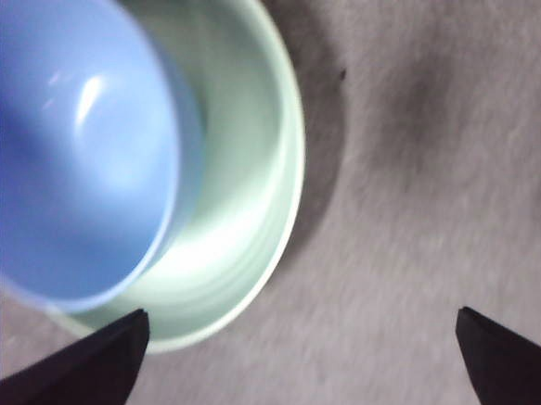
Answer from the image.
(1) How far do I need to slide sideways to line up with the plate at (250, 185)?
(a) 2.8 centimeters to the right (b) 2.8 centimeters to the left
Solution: (b)
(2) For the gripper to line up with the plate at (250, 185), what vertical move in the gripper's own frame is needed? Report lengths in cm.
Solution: 1.2 centimeters up
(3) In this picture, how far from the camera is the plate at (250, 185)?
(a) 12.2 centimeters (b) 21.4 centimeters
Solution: (b)
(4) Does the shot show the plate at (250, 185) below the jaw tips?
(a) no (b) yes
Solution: (a)
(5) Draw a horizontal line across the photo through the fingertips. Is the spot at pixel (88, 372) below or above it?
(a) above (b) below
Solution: (b)
